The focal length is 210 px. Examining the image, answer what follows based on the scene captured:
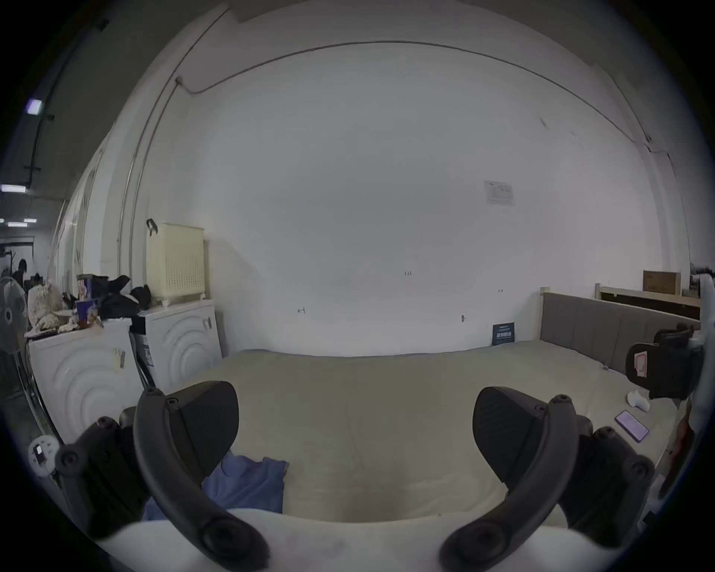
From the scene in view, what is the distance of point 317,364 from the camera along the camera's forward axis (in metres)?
1.058

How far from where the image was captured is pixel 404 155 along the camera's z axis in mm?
1124

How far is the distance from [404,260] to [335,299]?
0.457 meters

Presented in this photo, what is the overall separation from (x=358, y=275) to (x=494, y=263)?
2.747 feet

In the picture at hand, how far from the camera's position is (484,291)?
113.3 cm

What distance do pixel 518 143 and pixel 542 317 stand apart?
125.1 centimetres

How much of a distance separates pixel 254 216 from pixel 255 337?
2.635 feet

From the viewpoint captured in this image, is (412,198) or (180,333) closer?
(180,333)

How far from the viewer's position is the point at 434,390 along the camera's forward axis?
28.73 inches

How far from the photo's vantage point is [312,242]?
1214mm

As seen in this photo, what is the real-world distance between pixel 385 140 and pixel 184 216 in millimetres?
1643

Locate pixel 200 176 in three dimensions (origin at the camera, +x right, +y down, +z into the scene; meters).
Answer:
(-1.295, -0.908, 1.263)

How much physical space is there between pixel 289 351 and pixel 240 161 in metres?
1.414

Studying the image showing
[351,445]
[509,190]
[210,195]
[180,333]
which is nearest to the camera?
[351,445]

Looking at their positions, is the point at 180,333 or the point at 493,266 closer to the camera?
the point at 180,333

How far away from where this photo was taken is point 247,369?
94.3 cm

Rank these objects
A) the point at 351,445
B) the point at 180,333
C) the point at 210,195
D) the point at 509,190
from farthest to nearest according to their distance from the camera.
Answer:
1. the point at 210,195
2. the point at 509,190
3. the point at 180,333
4. the point at 351,445

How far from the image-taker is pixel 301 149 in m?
1.186

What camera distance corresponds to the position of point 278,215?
1224mm

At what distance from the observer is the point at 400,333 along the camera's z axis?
3.912 feet

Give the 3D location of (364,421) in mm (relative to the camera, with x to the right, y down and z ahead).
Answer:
(19, 422, 577)

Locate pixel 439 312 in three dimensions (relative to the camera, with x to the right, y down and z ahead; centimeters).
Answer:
(47.6, 14.7, 116.8)

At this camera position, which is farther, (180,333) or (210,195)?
(210,195)
